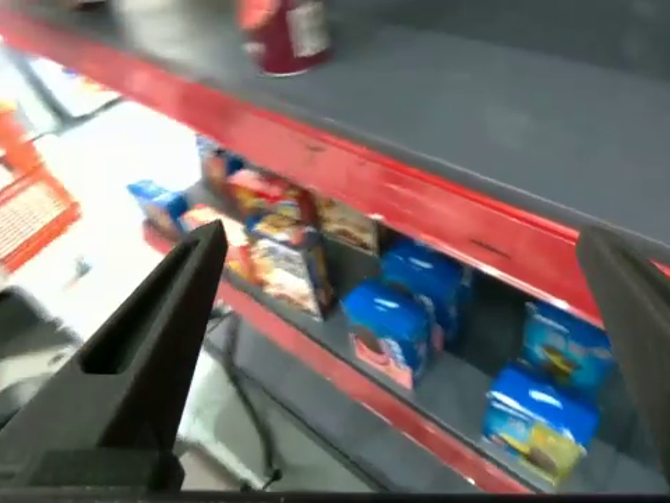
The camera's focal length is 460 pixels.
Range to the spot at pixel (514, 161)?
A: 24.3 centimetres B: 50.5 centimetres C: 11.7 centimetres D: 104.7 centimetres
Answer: A
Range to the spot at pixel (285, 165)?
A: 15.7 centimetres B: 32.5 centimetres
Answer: B
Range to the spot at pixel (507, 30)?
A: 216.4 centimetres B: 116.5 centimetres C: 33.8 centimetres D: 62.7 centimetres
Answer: C
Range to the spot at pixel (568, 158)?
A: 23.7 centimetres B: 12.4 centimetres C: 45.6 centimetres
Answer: A
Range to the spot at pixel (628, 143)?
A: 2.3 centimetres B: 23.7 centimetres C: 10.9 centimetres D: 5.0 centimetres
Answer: B
